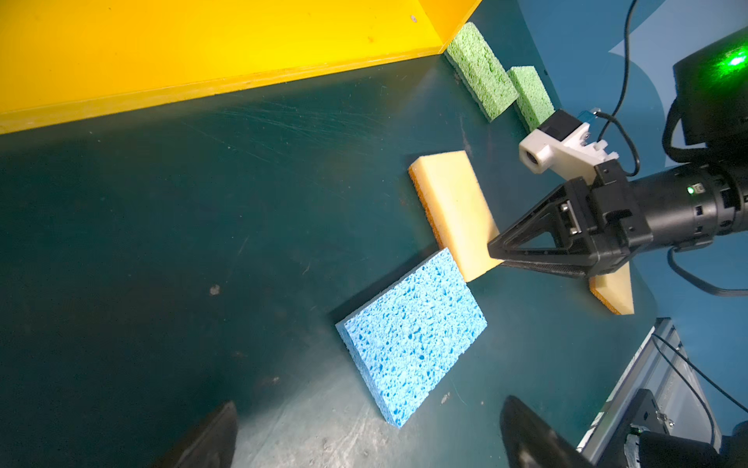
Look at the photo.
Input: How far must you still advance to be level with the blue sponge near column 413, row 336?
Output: 8.8 centimeters
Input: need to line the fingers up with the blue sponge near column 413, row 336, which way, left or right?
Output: right
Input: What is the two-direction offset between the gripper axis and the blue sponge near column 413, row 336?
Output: right 3.6 centimeters; down 5.0 centimeters
